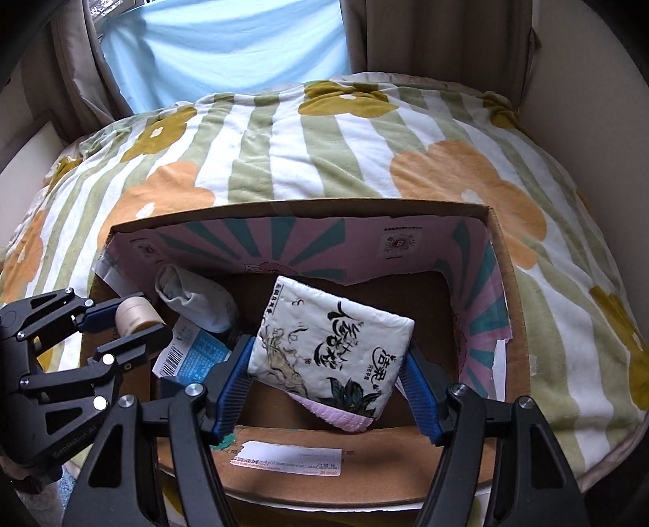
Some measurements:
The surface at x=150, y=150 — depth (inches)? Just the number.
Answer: 18.5
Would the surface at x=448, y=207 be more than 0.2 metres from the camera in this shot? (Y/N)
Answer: N
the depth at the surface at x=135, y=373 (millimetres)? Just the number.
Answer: 179
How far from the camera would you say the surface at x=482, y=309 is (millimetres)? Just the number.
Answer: 141
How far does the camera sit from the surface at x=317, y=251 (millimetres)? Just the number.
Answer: 181
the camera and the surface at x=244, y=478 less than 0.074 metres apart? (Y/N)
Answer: N
